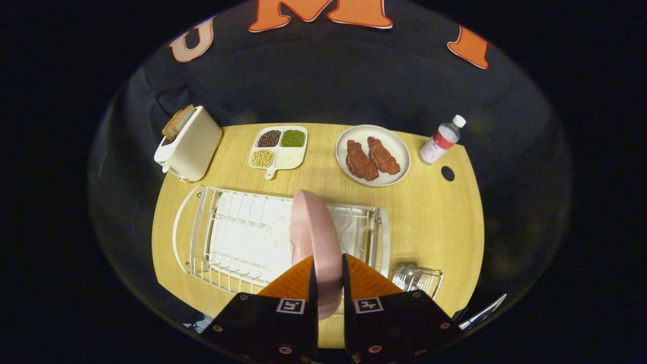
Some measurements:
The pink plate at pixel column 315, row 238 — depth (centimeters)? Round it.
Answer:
It's about 12 cm away.
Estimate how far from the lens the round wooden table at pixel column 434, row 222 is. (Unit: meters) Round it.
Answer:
0.34 m or so.
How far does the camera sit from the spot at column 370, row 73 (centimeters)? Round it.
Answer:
The camera is 31 cm from the spot at column 370, row 73.
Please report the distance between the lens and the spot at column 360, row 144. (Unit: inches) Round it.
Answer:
16 in from the camera.
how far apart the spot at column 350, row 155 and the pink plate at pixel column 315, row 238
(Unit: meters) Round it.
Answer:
Roughly 0.31 m in a straight line.
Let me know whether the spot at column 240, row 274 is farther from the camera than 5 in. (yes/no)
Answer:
Yes.
